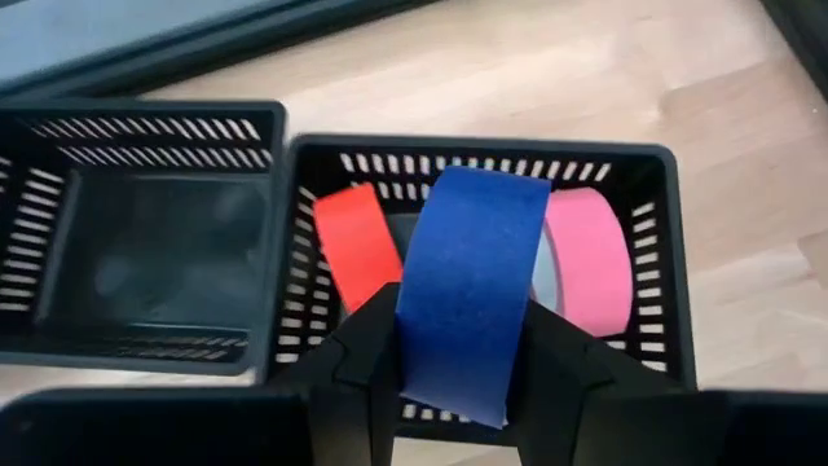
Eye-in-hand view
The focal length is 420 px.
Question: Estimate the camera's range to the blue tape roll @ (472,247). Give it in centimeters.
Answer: 8

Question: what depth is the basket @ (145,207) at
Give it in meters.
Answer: 0.23

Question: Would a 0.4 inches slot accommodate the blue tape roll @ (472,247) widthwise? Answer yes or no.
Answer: no

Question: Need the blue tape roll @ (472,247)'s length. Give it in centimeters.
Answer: 5

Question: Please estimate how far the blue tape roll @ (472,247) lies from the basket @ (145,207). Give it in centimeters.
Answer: 22

